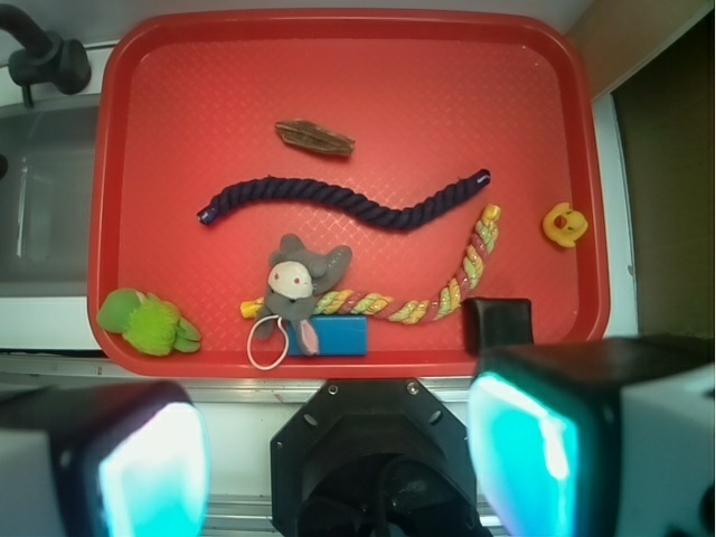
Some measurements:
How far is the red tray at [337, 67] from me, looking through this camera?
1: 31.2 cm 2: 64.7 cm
1

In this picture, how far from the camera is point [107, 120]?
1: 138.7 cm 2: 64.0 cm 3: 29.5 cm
3

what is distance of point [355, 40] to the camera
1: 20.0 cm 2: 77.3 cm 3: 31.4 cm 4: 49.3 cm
3

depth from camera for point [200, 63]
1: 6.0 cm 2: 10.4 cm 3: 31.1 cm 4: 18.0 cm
3

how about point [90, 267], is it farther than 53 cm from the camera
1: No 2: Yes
1

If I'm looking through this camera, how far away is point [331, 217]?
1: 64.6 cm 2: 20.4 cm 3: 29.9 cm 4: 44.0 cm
3

